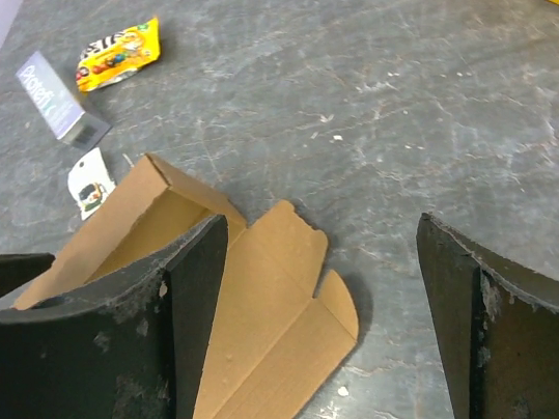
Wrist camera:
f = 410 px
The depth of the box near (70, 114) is 45 centimetres.
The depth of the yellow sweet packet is 48 centimetres.
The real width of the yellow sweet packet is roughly 5 centimetres.
